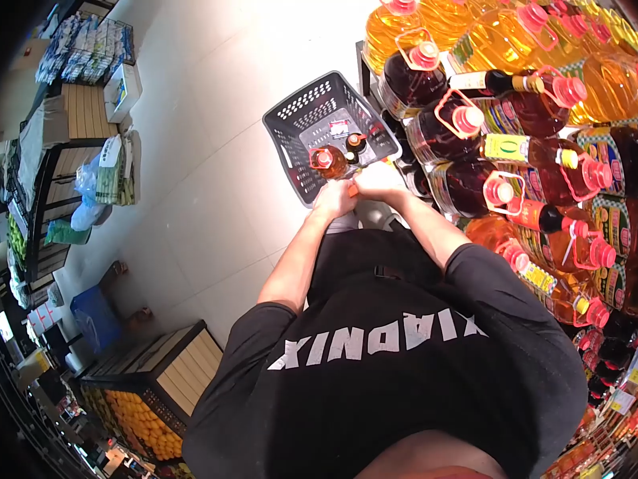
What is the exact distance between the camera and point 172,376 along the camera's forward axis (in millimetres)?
1126

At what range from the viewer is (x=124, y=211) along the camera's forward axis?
5.708 feet

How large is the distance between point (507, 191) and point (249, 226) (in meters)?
1.42

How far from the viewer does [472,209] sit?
514mm

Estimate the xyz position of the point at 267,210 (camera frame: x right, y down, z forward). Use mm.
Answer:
(-313, -175, 1462)

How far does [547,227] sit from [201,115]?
6.058ft

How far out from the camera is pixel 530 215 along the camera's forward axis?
381 millimetres

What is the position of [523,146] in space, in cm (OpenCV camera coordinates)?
(38.7, -18.6, 32.0)

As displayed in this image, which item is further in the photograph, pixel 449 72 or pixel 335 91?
pixel 335 91

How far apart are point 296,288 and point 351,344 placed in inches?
7.45

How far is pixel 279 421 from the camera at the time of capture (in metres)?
0.17

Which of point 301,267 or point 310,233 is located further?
point 310,233

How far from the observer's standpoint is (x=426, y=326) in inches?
9.26

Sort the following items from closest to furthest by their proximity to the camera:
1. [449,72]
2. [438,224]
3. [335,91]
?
[438,224] → [449,72] → [335,91]

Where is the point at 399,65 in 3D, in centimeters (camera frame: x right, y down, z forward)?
(17.9, -41.1, 44.5)

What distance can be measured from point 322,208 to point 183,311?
1861 millimetres

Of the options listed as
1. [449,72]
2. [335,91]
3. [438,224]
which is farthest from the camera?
[335,91]

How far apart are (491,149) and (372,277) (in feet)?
1.25

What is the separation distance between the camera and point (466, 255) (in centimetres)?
33.0

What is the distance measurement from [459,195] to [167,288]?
2187mm

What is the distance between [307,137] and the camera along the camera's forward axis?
1.29 meters

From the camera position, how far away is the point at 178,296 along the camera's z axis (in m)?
1.83

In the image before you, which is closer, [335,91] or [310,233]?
[310,233]
